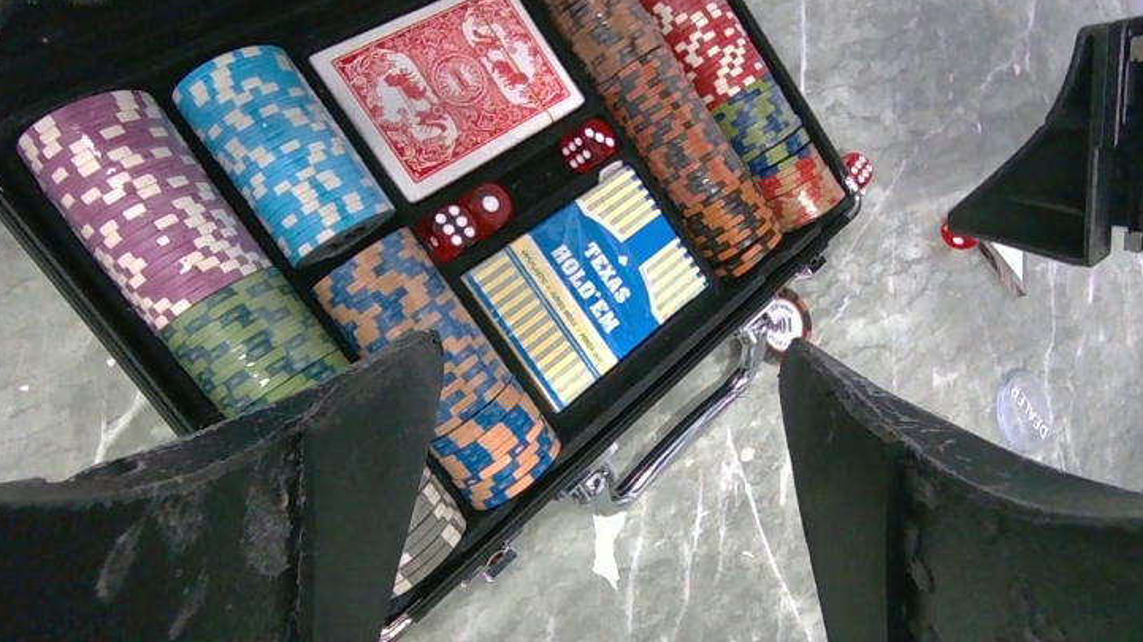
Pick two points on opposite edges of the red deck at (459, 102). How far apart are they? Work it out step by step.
True span: about 6.4 cm
Edges: (408, 15), (492, 157)
Span in the image = sqrt((492 - 408)^2 + (157 - 15)^2) = 165 px
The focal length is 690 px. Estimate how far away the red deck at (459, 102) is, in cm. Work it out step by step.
Distance = focal length * true span / span in the image = 690 * 6.4 / 165 = 26.8 cm
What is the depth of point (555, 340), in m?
0.272
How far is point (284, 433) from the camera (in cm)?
8.8
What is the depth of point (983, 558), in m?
0.061
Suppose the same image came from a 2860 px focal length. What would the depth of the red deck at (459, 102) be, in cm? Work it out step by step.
Distance = focal length * true span / span in the image = 2860 * 6.4 / 165 = 110.9 cm
